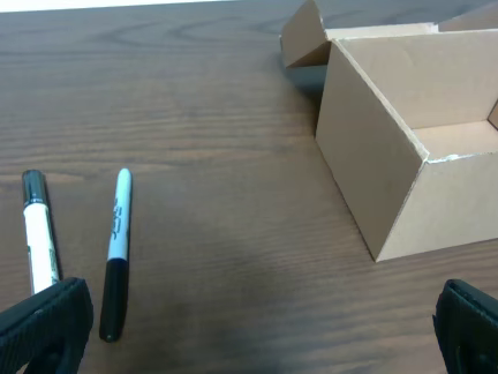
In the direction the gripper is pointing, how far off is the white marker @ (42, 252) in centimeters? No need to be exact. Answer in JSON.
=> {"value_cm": 12}
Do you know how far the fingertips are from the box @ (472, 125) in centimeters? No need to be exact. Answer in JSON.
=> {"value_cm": 37}
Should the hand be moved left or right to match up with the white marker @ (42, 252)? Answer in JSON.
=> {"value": "left"}
